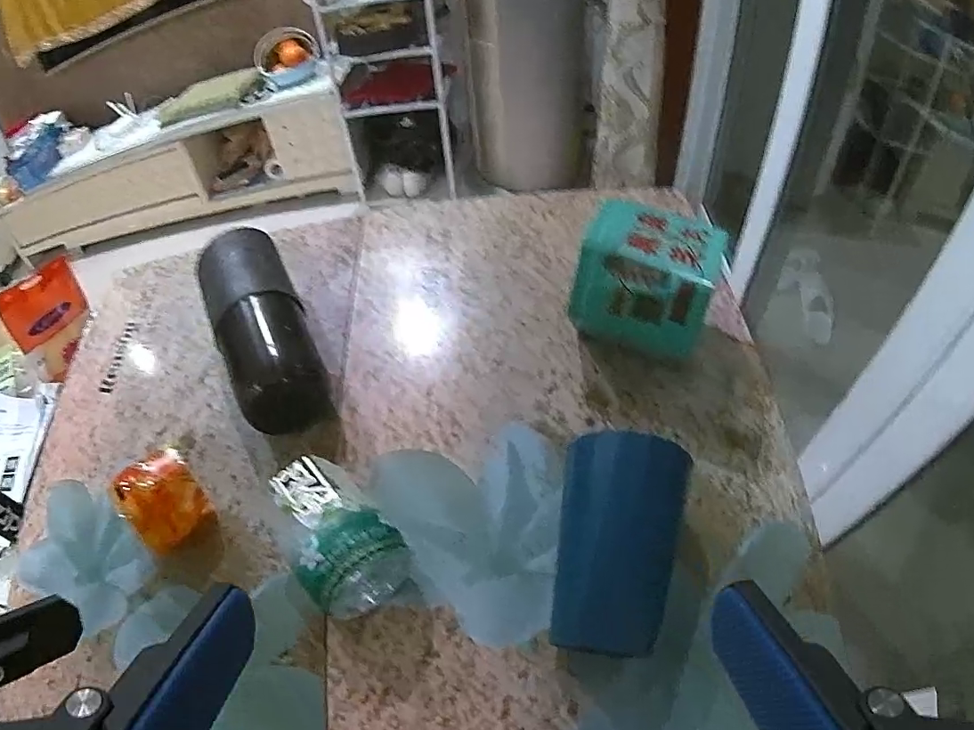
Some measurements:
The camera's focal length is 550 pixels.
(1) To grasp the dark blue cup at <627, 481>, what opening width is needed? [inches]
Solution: 2.5 inches.
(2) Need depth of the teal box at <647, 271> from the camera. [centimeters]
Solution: 32.3 centimeters.
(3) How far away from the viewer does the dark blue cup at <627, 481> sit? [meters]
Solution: 0.277 meters.
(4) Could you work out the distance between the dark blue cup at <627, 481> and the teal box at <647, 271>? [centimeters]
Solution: 13.6 centimeters.
